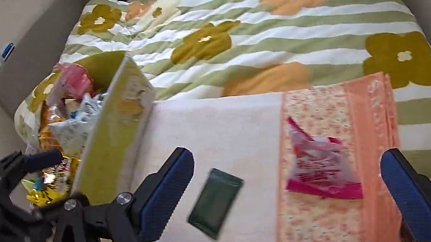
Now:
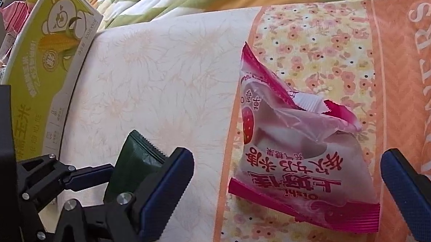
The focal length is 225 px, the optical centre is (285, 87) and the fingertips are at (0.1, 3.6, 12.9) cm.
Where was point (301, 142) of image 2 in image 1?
[321, 154]
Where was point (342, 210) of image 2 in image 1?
[343, 188]
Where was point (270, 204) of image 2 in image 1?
[309, 189]
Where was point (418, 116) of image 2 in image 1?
[375, 141]
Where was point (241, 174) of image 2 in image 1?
[293, 176]
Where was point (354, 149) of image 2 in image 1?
[345, 156]
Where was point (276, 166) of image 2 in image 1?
[311, 166]
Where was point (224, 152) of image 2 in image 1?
[278, 172]
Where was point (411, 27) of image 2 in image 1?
[368, 95]
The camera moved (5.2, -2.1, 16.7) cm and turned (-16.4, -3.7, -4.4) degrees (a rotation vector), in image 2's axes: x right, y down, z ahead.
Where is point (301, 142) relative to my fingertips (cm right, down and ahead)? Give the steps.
Same point in image 1: (321, 154)
Lens distortion: too large to triangulate
Estimated depth ≈ 11.0 cm
Right of the camera = (x − centre x) × depth / focal length = (301 − 285) × 11.0 / 225 = 0.8 cm
Down from the camera = (y − centre y) × depth / focal length = (142 − 87) × 11.0 / 225 = 2.7 cm
From the fingertips = (right, down, depth) − fingertips = (0.8, 2.7, 11.0) − (0.1, 3.6, 12.9) = (0.7, -0.9, -1.9) cm
Between the fingers? maybe
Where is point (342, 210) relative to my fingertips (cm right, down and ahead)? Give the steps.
Same point in image 1: (343, 188)
Lens distortion: large, but it mostly cancels out here
Without the rotation = (343, 188) rotated by (16.4, 3.7, 4.4) degrees = (348, 123)
Parallax in y = 123 − 210 = -87 px
Pixels from centre = 123 − 87 = 36 px
Depth = (focal length × move down − pixels from centre × move ahead) / parallax = (225 × (-2.1) − 36 × 16.7) / (-87) = (-472.5 − 601.2) / (-87) = -1073.7 / (-87) = 12.3 cm
Right of the camera ≈ 3.6 cm
Down from the camera ≈ 7.8 cm
From the fingertips = (right, down, depth) − fingertips = (3.6, 7.8, 12.3) − (0.1, 3.6, 12.9) = (3.5, 4.2, -0.6) cm
Between the fingers? no
